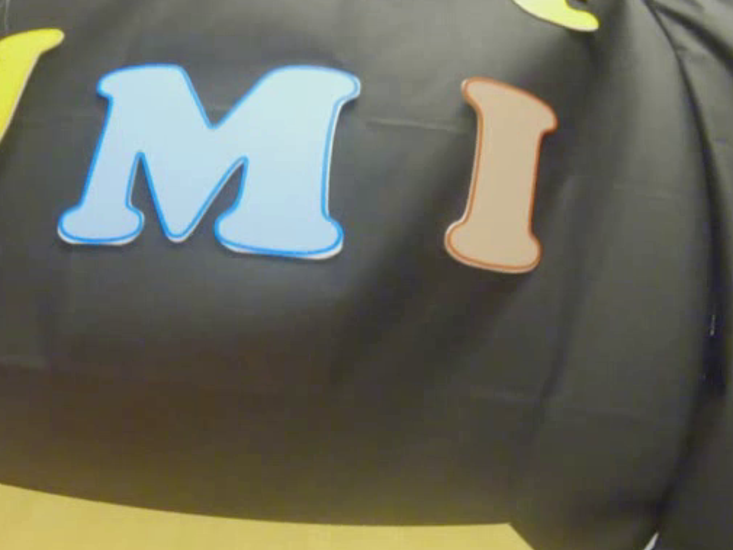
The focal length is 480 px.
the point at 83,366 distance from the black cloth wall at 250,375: 8.0 inches
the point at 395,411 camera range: 21.4 inches
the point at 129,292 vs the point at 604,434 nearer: the point at 129,292
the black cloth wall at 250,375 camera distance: 19.9 inches
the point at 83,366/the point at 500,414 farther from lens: the point at 500,414
